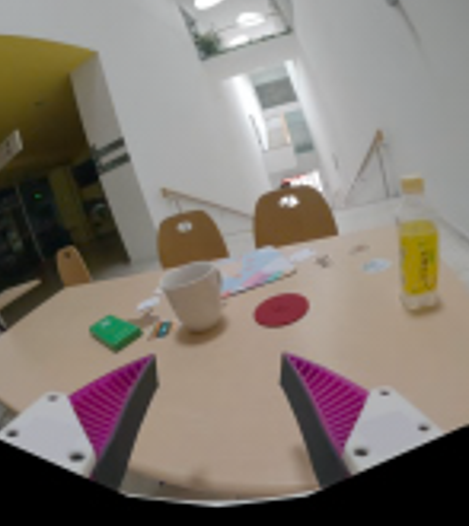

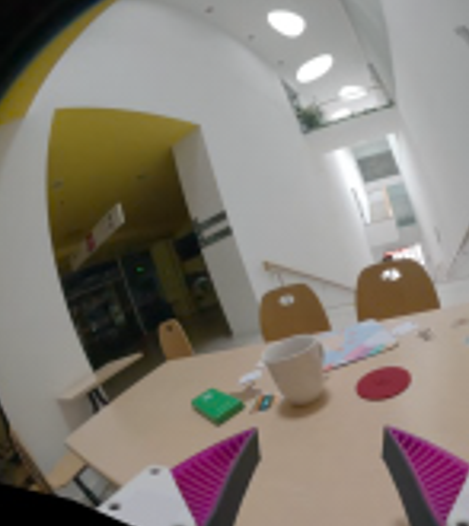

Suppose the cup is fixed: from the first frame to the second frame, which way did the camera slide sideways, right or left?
left
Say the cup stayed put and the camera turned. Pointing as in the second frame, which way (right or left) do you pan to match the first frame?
right
